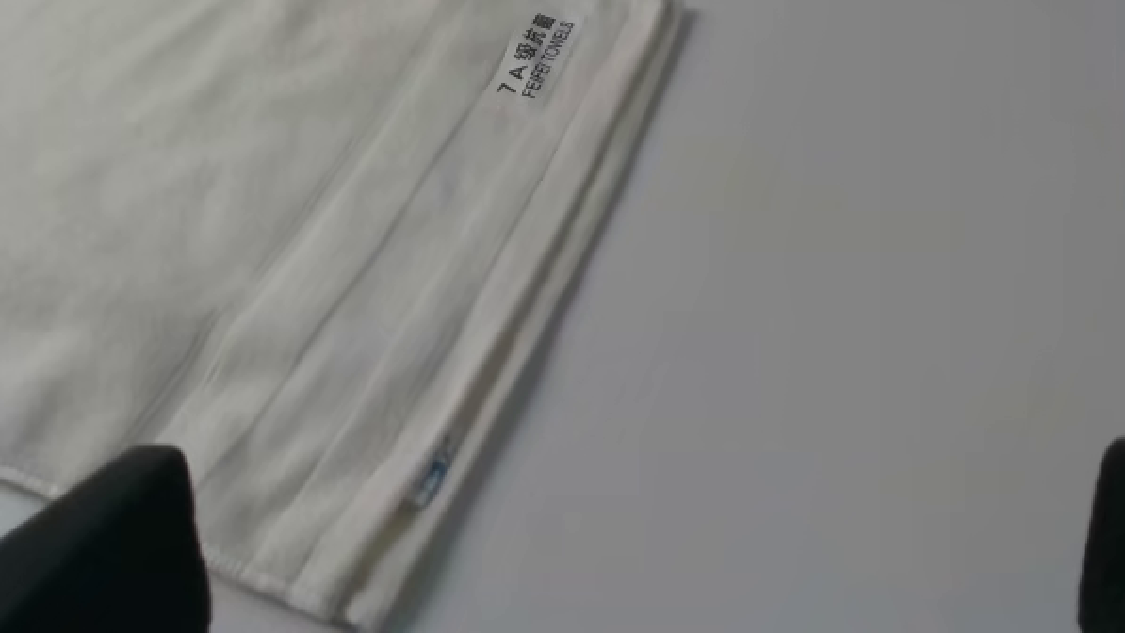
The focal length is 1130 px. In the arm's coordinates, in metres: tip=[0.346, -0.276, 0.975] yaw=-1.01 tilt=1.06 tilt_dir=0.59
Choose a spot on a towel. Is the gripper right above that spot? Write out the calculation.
Towel: pixel (247, 181)
Going straight down, the gripper lands: below the picture
Gap right in the picture ≈ -0.171 m
Gap up in the picture ≈ 0.260 m
Picture right, in the arm's axes = (cos(yaw), sin(yaw)) = (cos(-1.01), sin(-1.01)) = (0.532, -0.847)
Picture up, in the arm's axes = (-sin(yaw), cos(yaw)) = (0.847, 0.532)
Move = gap right * picture right + gap up * picture up = -0.171 * (0.532, -0.847) + 0.260 * (0.847, 0.532) = (0.129, 0.283) m
Target = tip + move = (0.346, -0.276) + (0.129, 0.283) = (0.475, 0.007) m
Length of the move = sqrt(0.129^2 + 0.283^2) = 0.311 m
Lined up (within 0.02 m)? 0.311 >= 0.02, so no
